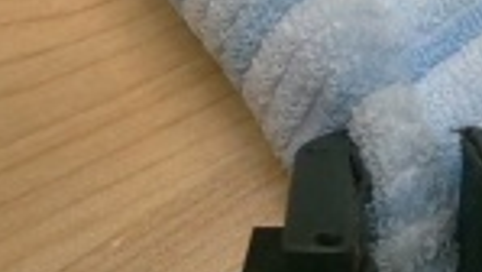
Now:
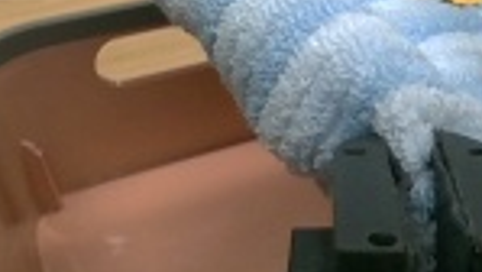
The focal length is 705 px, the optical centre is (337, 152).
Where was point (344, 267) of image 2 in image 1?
on the gripper
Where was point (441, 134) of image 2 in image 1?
moved
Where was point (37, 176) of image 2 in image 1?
out of view
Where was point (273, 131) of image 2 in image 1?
moved
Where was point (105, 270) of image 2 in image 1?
out of view
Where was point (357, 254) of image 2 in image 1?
on the gripper
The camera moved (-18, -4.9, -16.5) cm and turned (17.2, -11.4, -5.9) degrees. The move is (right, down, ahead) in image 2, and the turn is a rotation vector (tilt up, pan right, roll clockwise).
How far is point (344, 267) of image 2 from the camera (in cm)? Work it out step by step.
Same point in image 1: it moves with the camera, so can't triangulate
Depth by eye ≈ 7.8 cm
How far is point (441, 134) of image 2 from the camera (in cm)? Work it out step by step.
Same point in image 1: it moved, so can't triangulate
Depth by eye ≈ 10.9 cm
